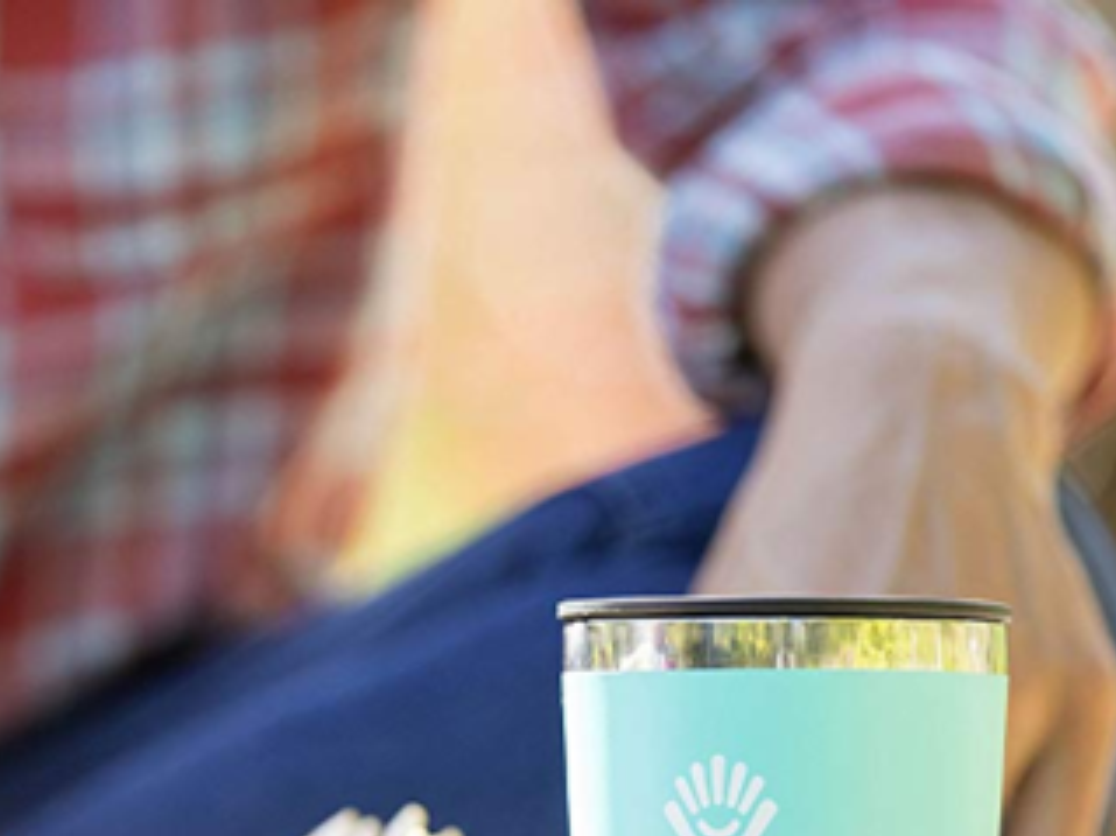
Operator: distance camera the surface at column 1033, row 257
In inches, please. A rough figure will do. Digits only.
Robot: 55
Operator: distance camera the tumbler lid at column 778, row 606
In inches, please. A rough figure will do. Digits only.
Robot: 40
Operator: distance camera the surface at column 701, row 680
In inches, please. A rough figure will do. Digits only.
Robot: 40
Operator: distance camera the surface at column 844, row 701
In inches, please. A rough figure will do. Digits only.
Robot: 40
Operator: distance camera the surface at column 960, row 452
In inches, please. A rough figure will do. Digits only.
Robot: 51
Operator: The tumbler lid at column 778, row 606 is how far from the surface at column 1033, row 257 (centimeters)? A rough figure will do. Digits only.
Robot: 43
